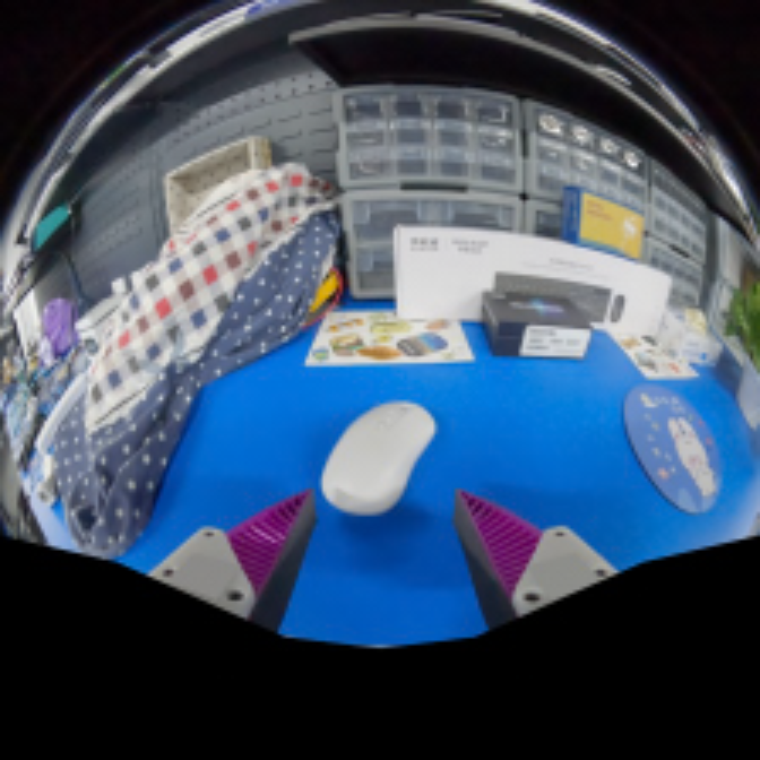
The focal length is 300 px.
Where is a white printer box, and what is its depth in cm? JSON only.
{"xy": [503, 273], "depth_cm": 37.5}
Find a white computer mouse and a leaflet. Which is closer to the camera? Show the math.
White computer mouse: pixel (378, 456), depth ~ 21.7 cm
Leaflet: pixel (385, 340), depth ~ 39.8 cm
Comparison: 21.7 < 39.8
Answer: white computer mouse
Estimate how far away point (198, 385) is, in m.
0.331
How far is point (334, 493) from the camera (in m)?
0.201
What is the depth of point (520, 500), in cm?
20.3
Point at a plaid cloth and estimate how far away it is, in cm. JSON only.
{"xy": [188, 324], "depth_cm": 29.6}
